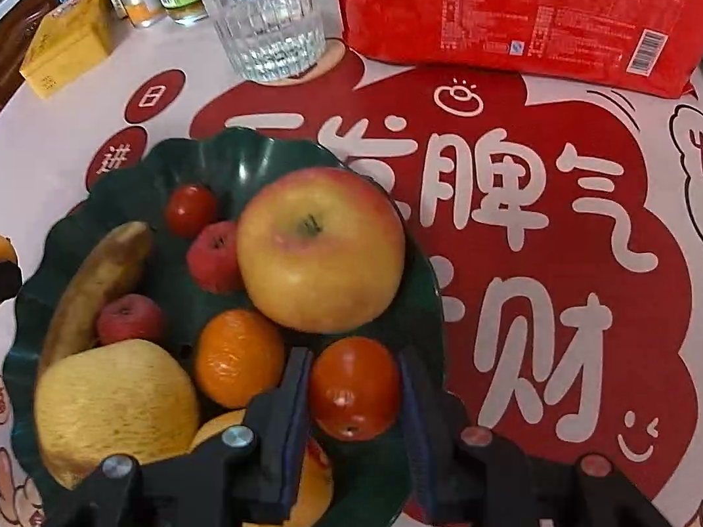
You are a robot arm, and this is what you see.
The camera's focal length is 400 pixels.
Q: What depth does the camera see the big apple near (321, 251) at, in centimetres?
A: about 13.5 centimetres
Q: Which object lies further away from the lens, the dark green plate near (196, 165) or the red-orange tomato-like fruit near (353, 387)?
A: the dark green plate
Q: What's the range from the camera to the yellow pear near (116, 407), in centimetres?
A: about 10.8 centimetres
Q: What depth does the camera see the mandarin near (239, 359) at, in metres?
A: about 0.141 metres
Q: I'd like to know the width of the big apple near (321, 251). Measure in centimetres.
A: about 6.4 centimetres
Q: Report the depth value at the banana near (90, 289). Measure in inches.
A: about 6.5 inches
